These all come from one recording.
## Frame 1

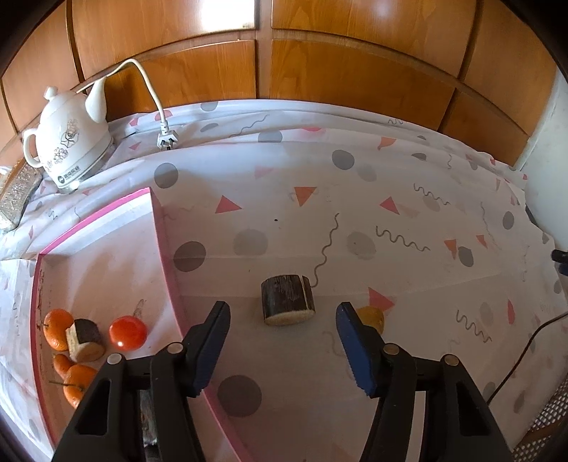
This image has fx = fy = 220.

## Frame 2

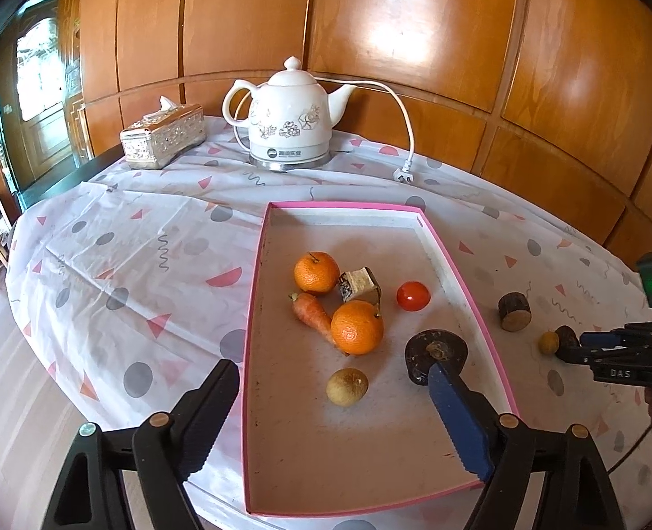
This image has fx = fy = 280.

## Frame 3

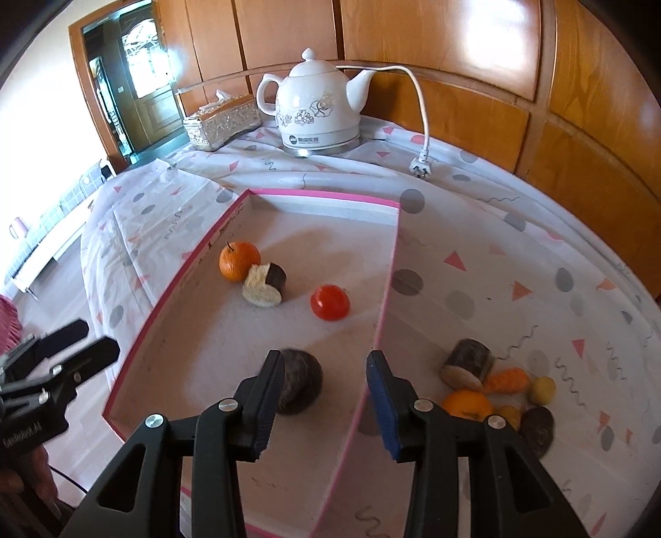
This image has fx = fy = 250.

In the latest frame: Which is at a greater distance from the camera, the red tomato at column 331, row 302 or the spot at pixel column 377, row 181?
the spot at pixel column 377, row 181
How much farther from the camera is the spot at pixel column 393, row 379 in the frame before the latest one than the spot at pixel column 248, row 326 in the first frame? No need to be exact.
4 cm
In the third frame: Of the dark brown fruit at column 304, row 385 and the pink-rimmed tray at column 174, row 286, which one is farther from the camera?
the pink-rimmed tray
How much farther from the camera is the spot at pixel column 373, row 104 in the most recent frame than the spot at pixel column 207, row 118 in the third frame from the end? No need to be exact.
9 cm
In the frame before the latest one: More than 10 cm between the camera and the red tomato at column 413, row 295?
yes
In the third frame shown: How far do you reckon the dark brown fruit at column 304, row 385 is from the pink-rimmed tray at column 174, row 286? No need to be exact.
approx. 16 cm
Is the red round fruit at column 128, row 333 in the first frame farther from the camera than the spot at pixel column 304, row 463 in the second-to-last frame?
no
